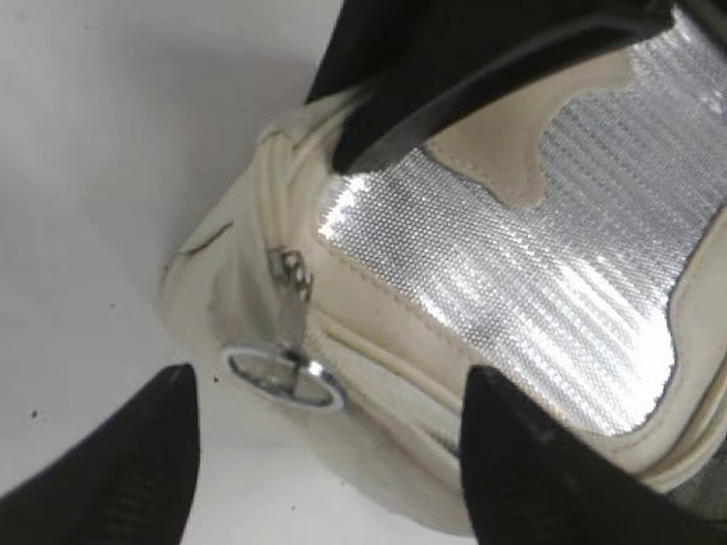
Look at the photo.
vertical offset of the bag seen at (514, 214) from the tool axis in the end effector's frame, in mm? Up by 22 millimetres
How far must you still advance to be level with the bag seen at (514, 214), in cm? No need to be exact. Approx. 6 centimetres
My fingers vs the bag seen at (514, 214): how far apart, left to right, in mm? Right by 50 millimetres
